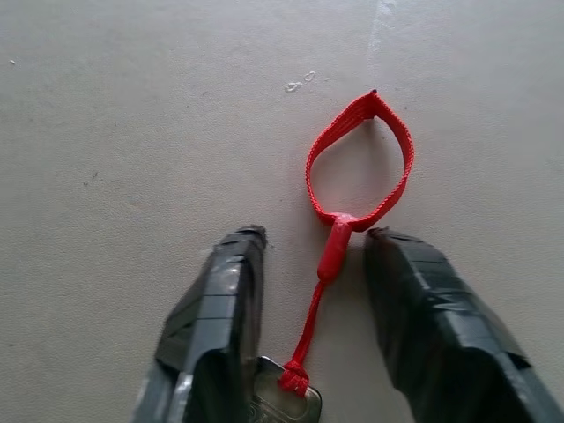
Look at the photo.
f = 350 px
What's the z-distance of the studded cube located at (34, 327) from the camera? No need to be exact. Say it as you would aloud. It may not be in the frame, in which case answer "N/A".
N/A
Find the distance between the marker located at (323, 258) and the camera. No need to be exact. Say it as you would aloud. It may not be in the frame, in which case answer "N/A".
N/A
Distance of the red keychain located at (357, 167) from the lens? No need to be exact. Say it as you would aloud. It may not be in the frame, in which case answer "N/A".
five inches
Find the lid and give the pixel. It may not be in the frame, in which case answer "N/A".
N/A
